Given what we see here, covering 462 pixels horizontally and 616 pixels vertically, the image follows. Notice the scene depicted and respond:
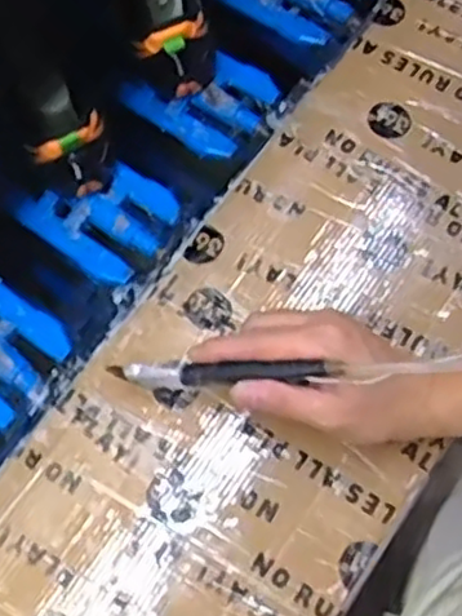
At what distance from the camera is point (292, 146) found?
25.10 inches

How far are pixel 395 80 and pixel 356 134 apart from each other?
6.4 cm

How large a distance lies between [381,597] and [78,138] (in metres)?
0.435

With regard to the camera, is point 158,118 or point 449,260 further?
point 158,118

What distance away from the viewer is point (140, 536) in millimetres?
554

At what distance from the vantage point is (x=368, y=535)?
54.8 centimetres

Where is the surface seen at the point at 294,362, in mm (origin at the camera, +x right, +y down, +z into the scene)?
(39, 32, 506)

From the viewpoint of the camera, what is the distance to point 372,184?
0.625 m

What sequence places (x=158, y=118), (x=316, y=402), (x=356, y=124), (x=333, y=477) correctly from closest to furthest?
(x=316, y=402) < (x=333, y=477) < (x=356, y=124) < (x=158, y=118)

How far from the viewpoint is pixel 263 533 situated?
55.0 cm

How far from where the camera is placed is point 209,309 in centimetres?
60.0

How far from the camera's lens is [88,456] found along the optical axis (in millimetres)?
570

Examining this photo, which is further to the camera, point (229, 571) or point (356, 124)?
point (356, 124)

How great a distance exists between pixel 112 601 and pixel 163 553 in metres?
0.042

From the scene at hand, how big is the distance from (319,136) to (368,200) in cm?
7.0

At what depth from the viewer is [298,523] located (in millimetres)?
552

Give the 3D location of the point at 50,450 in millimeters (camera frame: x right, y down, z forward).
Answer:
(-125, 97, 572)

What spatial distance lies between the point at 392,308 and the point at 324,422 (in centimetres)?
12.7

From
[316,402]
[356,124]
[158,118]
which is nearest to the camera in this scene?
[316,402]

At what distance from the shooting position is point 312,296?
0.603m

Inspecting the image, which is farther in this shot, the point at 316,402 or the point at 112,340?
the point at 112,340

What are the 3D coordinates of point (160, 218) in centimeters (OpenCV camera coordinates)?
(-5.9, -7.5, 66.8)

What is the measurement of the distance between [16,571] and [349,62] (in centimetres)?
46.5
